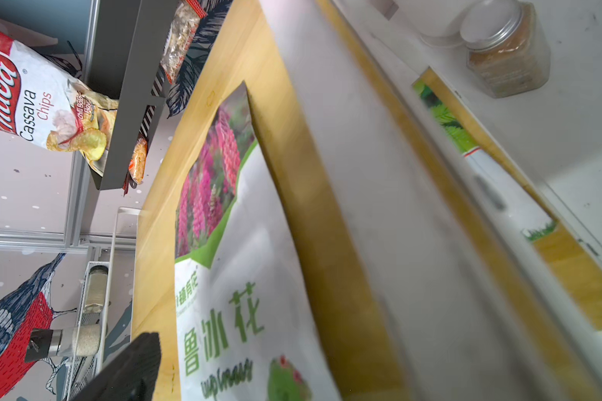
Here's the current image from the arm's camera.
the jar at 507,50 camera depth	24.1 cm
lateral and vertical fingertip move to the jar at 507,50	22.6 cm to the right, then 9.5 cm up
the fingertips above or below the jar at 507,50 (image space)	below
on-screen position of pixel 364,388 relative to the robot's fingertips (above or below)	below
